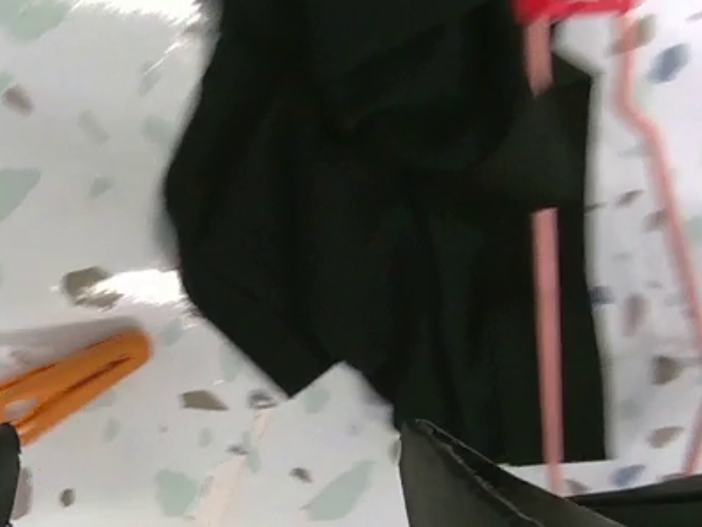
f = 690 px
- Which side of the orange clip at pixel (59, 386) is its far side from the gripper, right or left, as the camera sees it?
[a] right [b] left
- b
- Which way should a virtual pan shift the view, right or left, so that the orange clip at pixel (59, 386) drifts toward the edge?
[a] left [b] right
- b
